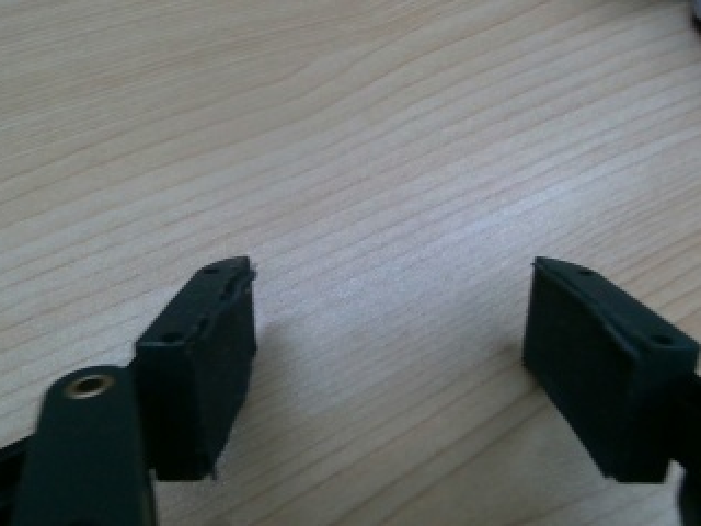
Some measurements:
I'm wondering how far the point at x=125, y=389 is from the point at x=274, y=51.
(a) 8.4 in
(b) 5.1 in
b
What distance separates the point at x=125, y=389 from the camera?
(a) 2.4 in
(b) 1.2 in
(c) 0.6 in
a
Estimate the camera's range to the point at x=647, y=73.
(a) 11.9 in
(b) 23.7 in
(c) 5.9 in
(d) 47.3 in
c
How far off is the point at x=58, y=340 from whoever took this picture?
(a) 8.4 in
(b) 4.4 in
b
